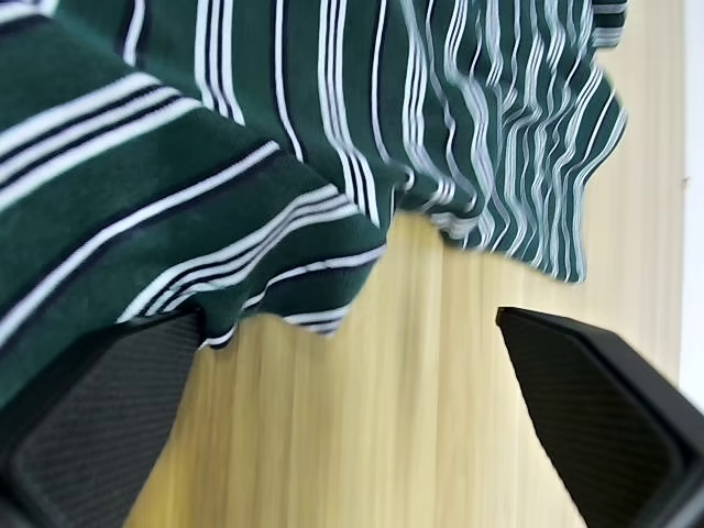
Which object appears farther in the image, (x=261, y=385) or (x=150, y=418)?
(x=261, y=385)

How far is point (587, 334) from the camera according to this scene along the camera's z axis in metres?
0.07

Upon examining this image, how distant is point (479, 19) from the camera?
0.17 m

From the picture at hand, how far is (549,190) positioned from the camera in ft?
0.79

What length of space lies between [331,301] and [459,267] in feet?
0.28

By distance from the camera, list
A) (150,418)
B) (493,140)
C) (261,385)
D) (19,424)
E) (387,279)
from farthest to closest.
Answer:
1. (493,140)
2. (387,279)
3. (261,385)
4. (150,418)
5. (19,424)

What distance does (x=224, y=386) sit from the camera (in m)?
0.10

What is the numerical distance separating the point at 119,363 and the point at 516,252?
21.4 centimetres

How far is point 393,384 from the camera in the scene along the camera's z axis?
15.0cm

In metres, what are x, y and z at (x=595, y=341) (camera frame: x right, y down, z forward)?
(0.047, 0.011, 0.065)

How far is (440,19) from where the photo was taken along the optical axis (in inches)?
6.10

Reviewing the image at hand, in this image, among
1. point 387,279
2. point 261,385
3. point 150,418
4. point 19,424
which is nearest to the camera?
point 19,424

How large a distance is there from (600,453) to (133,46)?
0.455 feet

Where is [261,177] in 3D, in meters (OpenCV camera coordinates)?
(-0.026, -0.032, 0.097)

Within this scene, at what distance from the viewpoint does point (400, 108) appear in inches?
5.53

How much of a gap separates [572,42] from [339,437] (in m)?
0.32

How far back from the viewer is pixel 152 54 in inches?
3.42

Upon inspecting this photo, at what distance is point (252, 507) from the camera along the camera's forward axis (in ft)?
0.36

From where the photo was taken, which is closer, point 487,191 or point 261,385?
point 261,385

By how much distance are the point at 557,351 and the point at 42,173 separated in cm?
11.9

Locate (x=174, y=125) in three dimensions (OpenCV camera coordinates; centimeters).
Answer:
(-4.5, -4.1, 8.5)

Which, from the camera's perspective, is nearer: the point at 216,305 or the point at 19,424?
the point at 19,424

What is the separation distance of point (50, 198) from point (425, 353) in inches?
5.74
